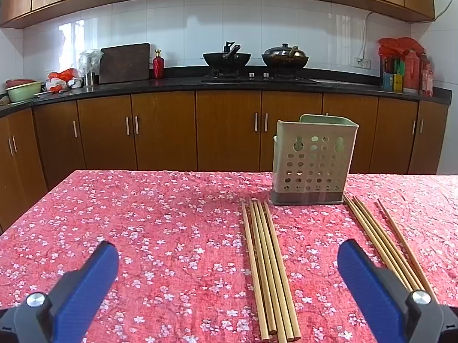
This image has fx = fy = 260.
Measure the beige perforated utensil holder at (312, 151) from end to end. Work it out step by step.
True size ~ 15.5 cm
Opposite edges: (312, 204), (317, 115)
Size in the image = sqrt((317 - 312)**2 + (204 - 115)**2) = 89 px
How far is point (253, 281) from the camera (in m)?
0.27
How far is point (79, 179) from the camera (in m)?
0.51
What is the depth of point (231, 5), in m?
1.72
